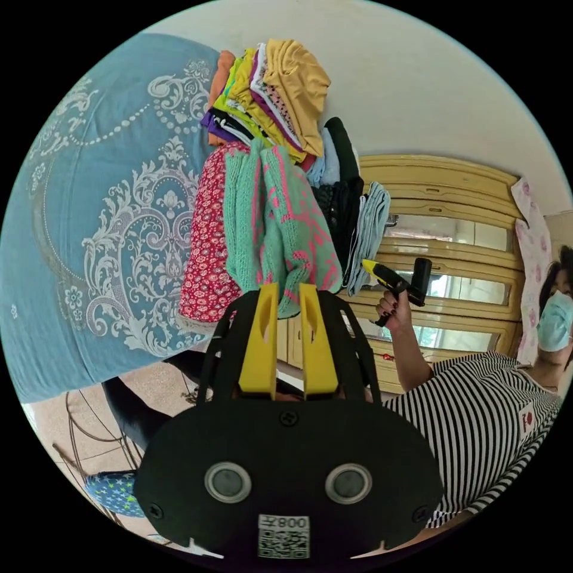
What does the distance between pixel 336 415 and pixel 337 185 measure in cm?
73.3

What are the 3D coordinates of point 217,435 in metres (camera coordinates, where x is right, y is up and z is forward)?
(-0.024, -0.048, 0.040)

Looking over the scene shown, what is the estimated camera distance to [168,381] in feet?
3.89

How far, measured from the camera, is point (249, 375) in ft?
0.22

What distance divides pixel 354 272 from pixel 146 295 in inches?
25.95

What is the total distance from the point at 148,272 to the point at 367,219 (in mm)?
684

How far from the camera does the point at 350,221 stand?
0.58m

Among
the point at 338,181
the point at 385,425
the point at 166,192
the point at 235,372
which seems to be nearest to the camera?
the point at 385,425

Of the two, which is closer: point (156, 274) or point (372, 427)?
point (372, 427)

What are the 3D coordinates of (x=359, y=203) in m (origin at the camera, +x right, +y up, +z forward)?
(0.273, 0.336, 0.557)

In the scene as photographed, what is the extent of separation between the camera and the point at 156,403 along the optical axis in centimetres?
108.2

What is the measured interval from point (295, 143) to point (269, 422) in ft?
2.07

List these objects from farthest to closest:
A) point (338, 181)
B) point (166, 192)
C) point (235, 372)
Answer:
1. point (338, 181)
2. point (166, 192)
3. point (235, 372)

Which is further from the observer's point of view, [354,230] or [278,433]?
[354,230]

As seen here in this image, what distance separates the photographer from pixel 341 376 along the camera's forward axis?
6.5 cm

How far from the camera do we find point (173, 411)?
121.6 centimetres

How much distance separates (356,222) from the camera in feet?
1.90

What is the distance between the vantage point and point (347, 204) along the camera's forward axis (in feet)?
1.92

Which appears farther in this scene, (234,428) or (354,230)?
(354,230)

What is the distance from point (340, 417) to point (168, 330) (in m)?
0.43

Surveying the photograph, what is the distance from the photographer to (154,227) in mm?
285

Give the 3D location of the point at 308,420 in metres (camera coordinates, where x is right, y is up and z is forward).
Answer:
(0.007, -0.043, 0.046)

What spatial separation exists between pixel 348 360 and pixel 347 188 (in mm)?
695
